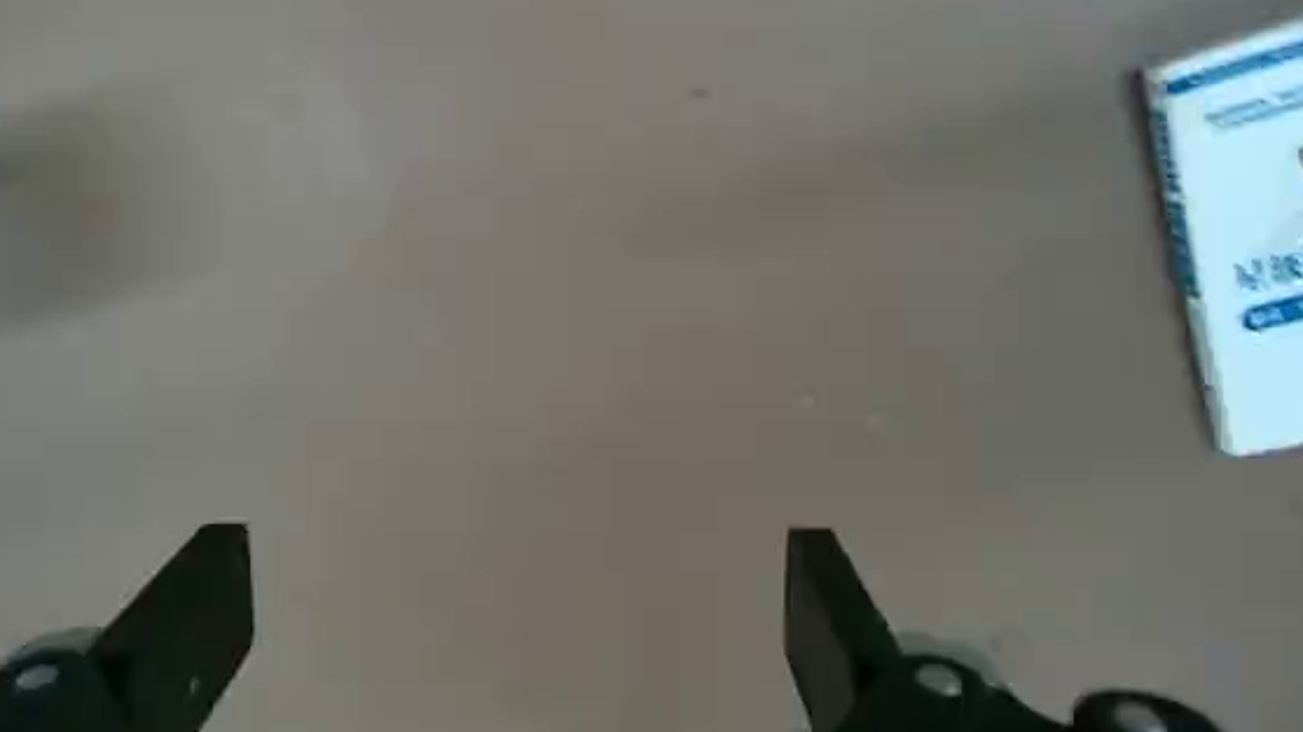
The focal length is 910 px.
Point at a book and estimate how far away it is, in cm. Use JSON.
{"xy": [1236, 104], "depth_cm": 48.4}
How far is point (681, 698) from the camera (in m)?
0.578
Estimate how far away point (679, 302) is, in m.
0.532
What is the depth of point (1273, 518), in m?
0.554
